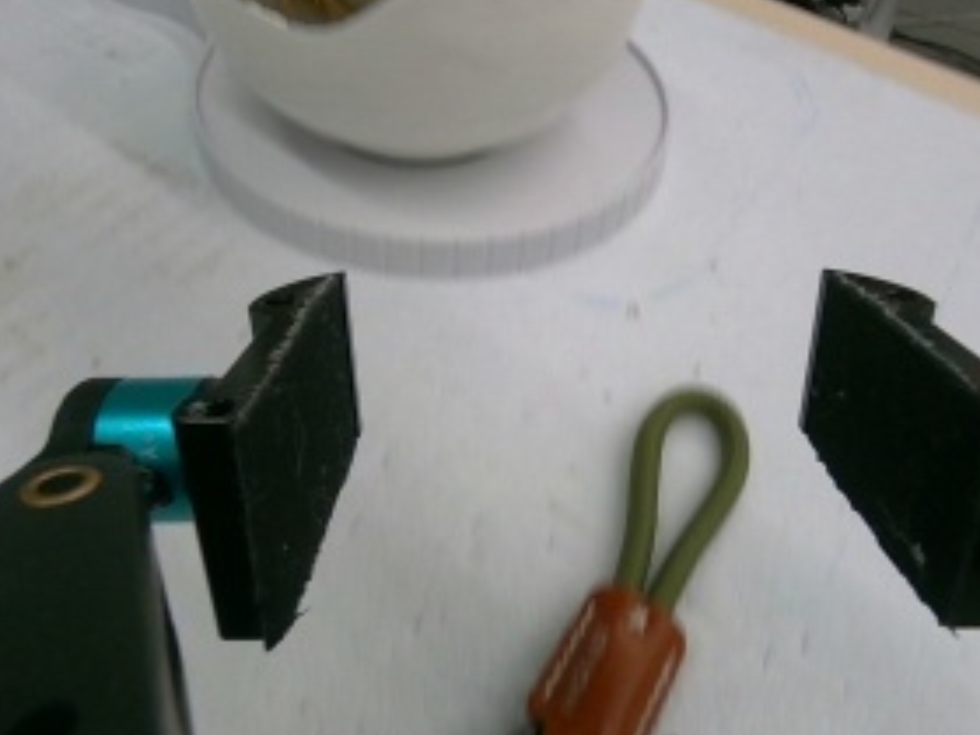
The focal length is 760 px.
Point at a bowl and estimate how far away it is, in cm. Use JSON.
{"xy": [453, 68], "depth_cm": 19.0}
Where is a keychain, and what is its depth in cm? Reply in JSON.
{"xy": [596, 701], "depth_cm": 14.6}
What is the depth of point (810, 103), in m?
0.314
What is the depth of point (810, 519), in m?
0.191
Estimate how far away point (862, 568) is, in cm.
18.3
